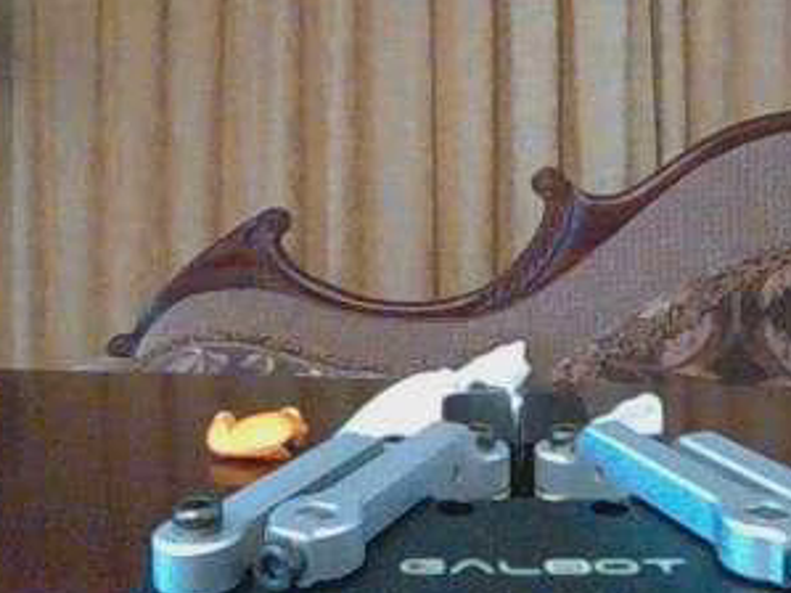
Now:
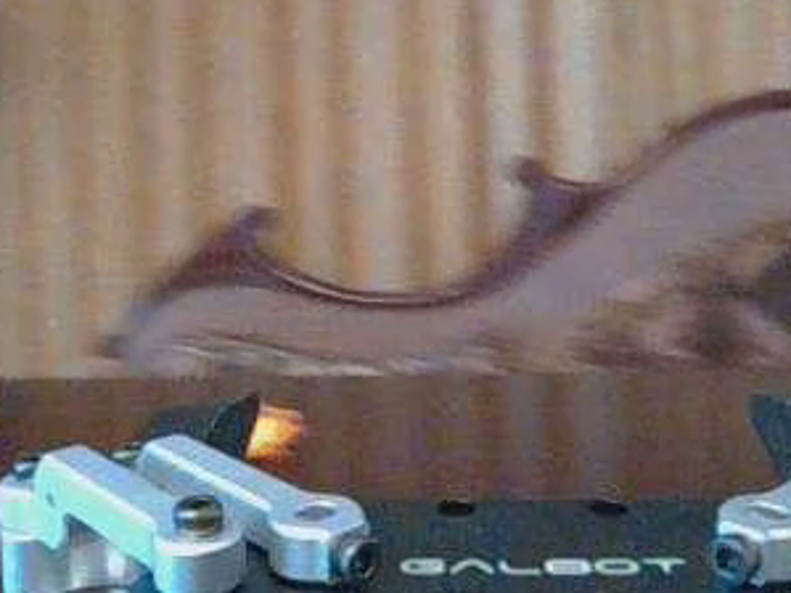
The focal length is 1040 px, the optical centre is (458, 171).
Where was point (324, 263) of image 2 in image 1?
[337, 268]
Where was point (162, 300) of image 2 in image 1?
[172, 300]
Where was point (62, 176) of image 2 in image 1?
[79, 171]
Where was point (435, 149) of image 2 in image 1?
[455, 158]
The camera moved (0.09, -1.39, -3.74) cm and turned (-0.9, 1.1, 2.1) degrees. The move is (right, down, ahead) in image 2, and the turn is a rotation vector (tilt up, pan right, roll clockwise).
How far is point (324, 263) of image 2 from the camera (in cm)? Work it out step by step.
In image 1: (337, 268)
Lens distortion: small
With the camera's turn undone = (337, 268) rotated by (0.9, -1.1, -2.1) degrees = (320, 256)
Disparity in y = 256 − 263 = -7 px, too small to triangulate
Depth by eye ≈ 266.6 cm
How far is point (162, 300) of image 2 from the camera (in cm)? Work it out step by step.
In image 1: (172, 300)
Lens distortion: small
With the camera's turn undone = (172, 300) rotated by (0.9, -1.1, -2.1) degrees = (156, 295)
Disparity in x = 156 − 162 = -6 px, too small to triangulate
Depth by eye ≈ 213.3 cm
